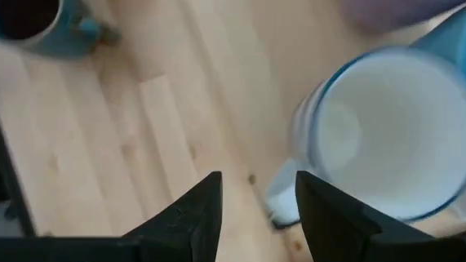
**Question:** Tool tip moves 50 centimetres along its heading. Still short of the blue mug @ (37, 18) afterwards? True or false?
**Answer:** false

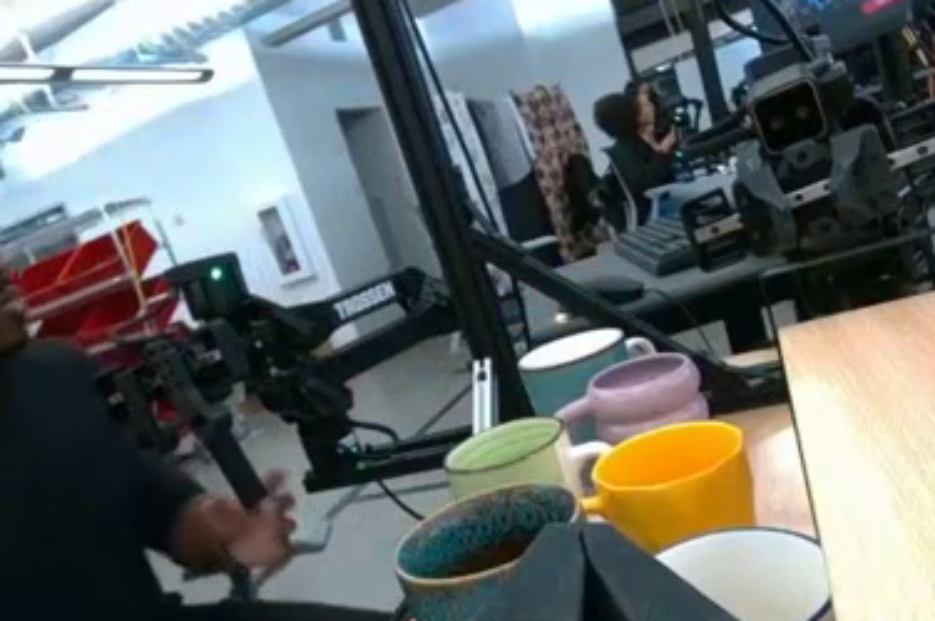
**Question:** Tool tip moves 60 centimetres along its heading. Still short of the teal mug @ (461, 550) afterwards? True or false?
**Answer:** false

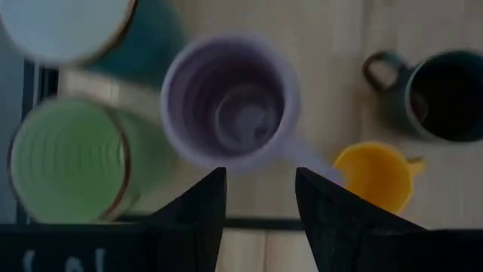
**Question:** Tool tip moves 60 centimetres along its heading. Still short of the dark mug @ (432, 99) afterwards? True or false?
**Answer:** false

